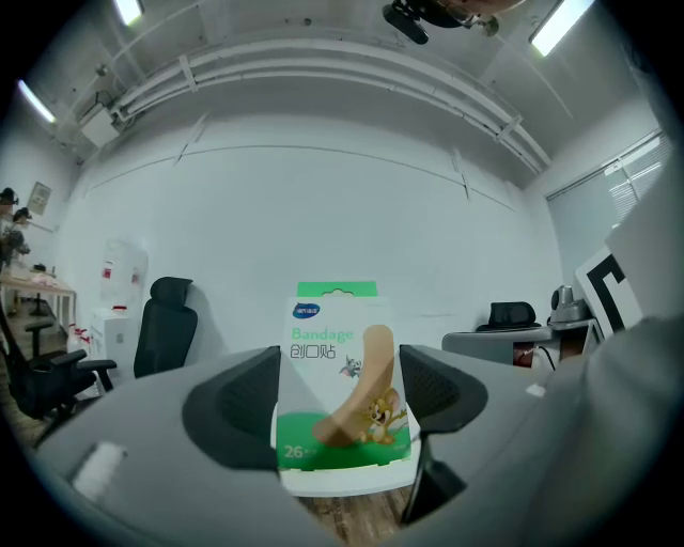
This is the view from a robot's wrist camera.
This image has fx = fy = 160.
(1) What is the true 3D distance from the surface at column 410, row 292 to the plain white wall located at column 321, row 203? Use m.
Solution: 0.746 m.
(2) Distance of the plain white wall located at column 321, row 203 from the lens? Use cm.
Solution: 91.2 cm.
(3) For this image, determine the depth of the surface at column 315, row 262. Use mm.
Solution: 847 mm.
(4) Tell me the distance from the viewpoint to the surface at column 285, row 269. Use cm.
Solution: 81.6 cm.
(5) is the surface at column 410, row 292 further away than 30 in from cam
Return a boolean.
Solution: True
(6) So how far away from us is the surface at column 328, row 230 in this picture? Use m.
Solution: 0.889 m.
